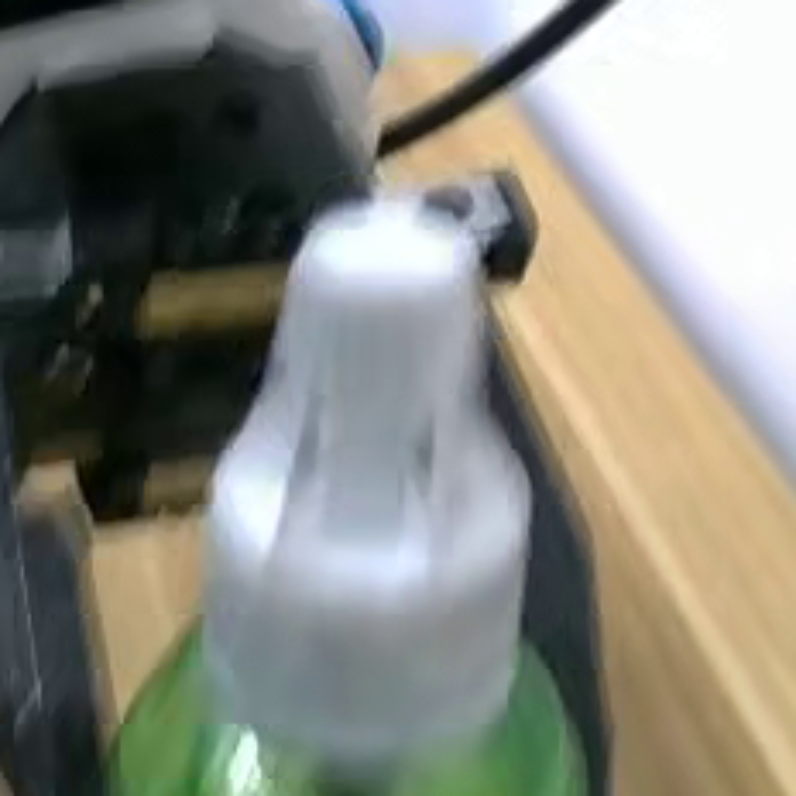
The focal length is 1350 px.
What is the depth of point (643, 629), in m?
0.364
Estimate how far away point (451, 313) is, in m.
0.096
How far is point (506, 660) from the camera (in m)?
0.112
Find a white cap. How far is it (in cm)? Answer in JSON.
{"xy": [368, 516], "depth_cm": 10.1}
